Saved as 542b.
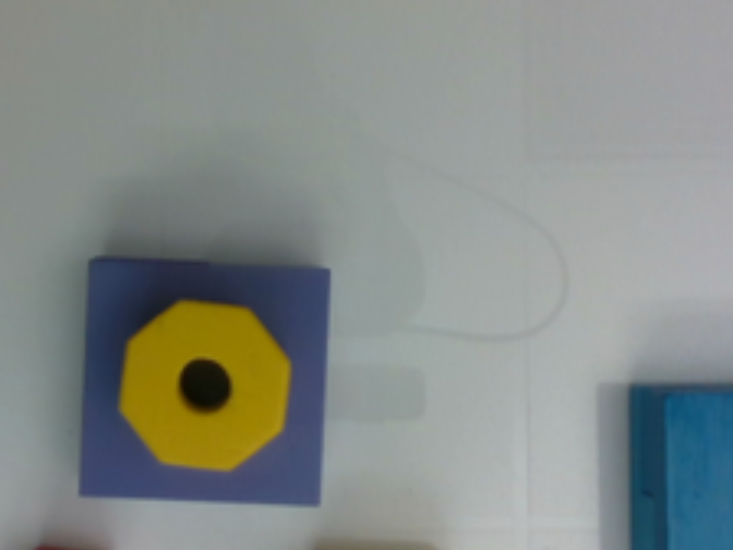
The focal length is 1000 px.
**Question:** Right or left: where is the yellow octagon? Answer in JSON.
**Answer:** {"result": "left"}

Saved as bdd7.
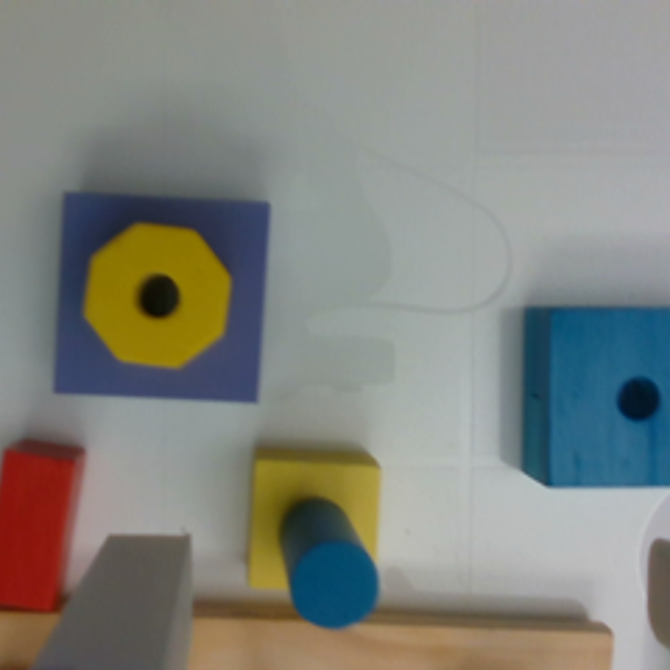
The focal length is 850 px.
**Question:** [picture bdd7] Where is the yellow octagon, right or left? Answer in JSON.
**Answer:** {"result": "left"}

